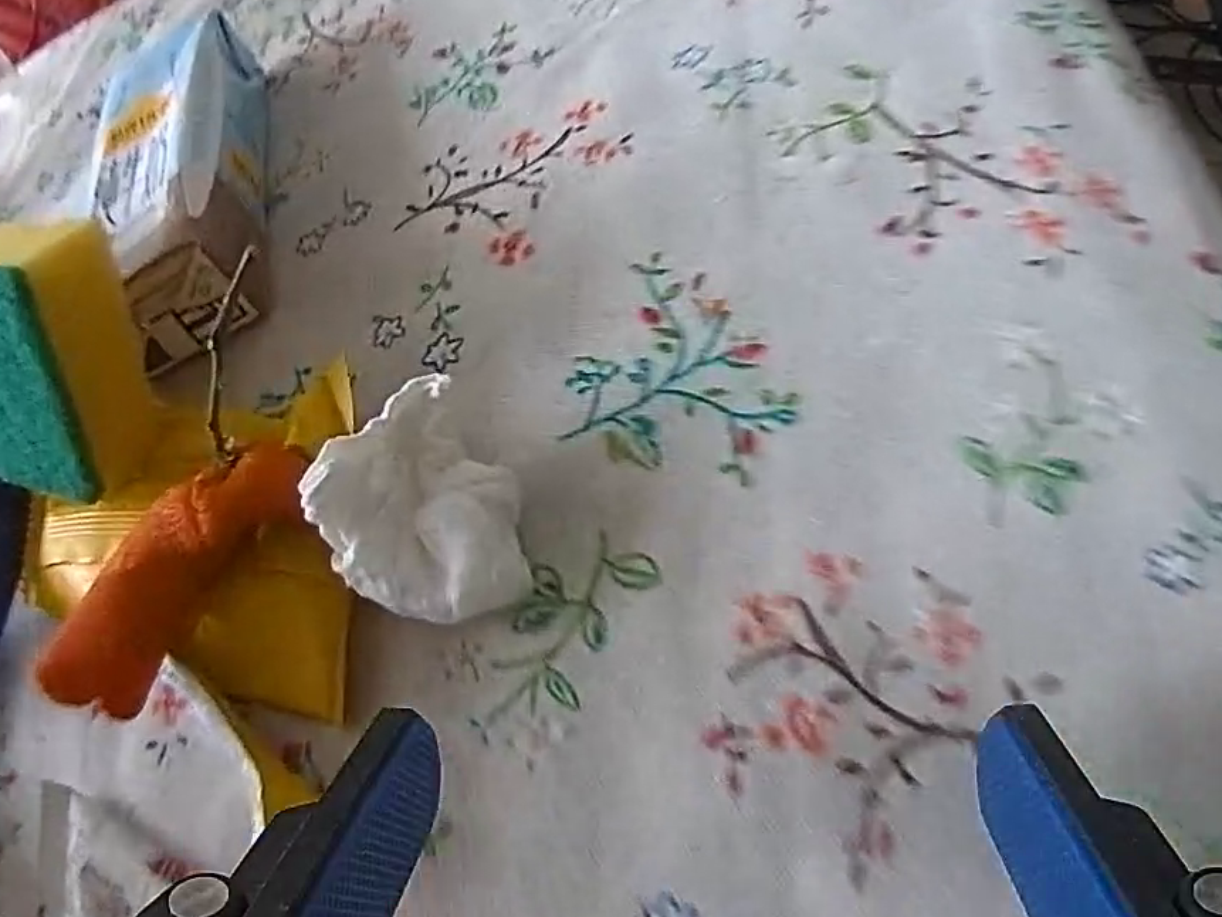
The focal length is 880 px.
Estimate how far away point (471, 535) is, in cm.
15.2
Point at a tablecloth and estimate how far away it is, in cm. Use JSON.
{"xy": [778, 134], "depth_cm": 19.4}
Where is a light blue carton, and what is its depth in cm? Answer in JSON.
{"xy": [182, 148], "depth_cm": 18.7}
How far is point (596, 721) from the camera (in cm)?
14.9
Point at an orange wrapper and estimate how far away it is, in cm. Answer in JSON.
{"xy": [182, 588], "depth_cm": 14.4}
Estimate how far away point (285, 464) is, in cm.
15.1
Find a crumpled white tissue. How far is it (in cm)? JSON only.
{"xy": [423, 517], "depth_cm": 15.0}
